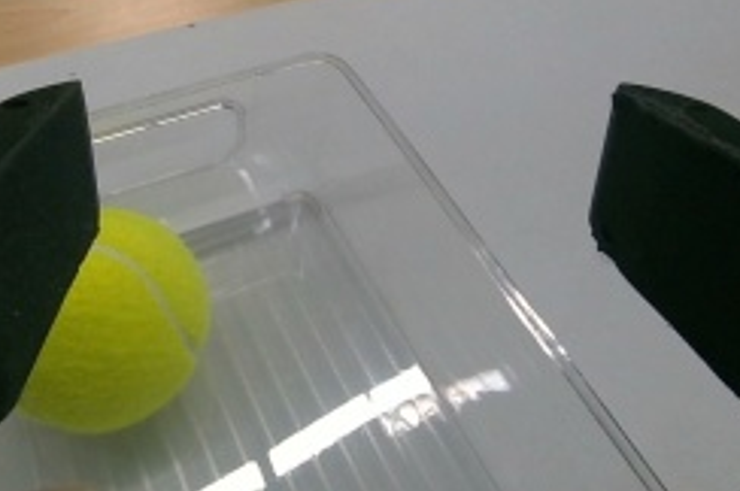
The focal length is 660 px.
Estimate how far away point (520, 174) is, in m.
0.299
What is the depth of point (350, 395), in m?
0.223
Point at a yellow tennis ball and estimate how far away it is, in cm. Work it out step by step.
Position in the image: (116, 322)
Endpoints: (85, 432), (172, 232)
Size in pixels = √((172 - 85)² + (432 - 232)²) = 218 px
Actual size ≈ 6.1 cm
Depth = focal length · actual size / size in pixels = 660 · 6.1 / 218 = 18.5 cm
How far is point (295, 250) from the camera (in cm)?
25.8
